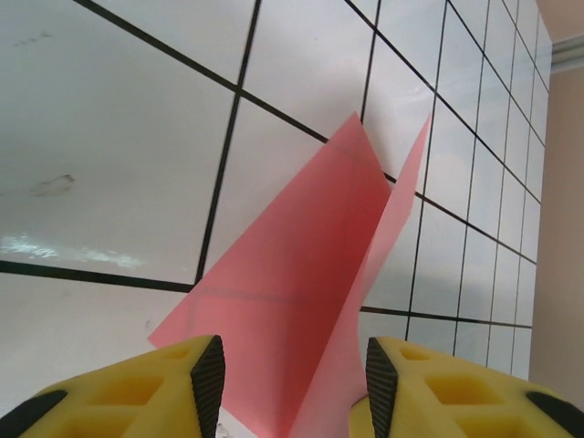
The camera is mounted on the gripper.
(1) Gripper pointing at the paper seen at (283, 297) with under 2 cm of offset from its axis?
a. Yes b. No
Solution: b. No
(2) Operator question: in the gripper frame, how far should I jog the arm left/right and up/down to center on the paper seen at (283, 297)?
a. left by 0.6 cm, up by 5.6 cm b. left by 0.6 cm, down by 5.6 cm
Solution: b. left by 0.6 cm, down by 5.6 cm
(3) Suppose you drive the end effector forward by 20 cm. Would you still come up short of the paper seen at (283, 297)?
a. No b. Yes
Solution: a. No
